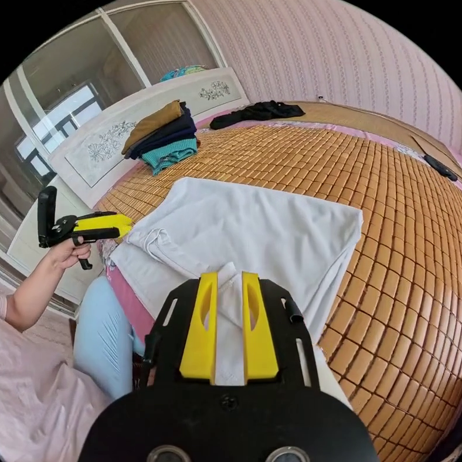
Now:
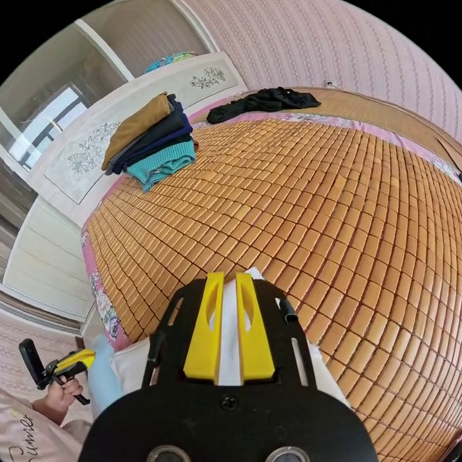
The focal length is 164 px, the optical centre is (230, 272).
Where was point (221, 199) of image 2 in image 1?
[212, 172]
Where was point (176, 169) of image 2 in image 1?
[181, 158]
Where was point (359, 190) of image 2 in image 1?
[311, 161]
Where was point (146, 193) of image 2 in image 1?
[154, 177]
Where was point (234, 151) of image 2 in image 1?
[226, 145]
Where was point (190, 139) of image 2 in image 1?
[194, 137]
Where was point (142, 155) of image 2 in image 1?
[155, 145]
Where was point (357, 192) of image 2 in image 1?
[310, 162]
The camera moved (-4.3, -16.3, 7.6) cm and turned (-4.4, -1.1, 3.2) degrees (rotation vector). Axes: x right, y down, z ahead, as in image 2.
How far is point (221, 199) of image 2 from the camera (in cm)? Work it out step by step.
Match in image 1: (212, 172)
Lens distortion: too large to triangulate
Depth by eye: about 32.2 cm
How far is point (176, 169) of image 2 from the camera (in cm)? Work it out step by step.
Match in image 1: (181, 158)
Lens distortion: too large to triangulate
Depth by eye: about 44.7 cm
